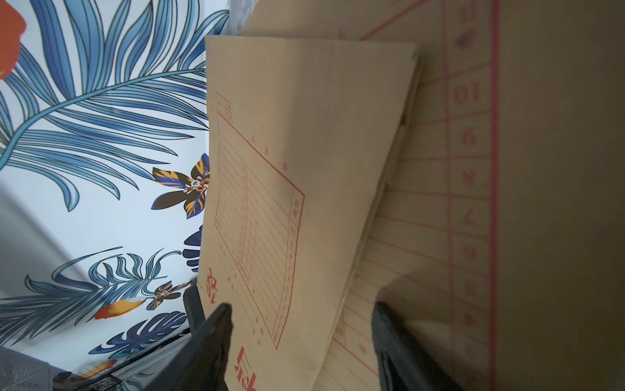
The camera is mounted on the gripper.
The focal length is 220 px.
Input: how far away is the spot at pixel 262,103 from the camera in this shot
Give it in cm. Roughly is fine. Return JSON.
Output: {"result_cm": 14}
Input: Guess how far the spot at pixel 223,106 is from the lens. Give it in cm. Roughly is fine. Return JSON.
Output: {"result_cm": 20}
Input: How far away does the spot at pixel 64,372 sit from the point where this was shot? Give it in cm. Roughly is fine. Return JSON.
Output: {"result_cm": 54}
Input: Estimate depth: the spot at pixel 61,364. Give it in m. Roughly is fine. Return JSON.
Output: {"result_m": 0.51}
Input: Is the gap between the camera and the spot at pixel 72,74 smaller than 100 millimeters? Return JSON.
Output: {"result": false}
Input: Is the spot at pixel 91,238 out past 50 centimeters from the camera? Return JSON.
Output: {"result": false}
